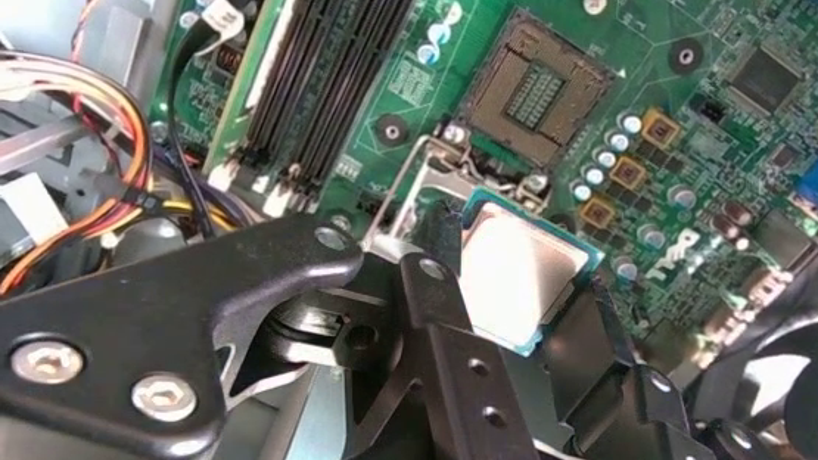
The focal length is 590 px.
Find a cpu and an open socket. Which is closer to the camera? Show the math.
Cpu: pixel (519, 274), depth: about 14.9 cm
Open socket: pixel (538, 95), depth: about 20.6 cm
Depths: 14.9 < 20.6
Closer to the camera: cpu
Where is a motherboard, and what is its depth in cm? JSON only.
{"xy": [693, 123], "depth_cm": 21.2}
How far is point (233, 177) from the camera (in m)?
0.207
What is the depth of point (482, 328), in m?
0.156
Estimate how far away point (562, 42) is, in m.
0.196
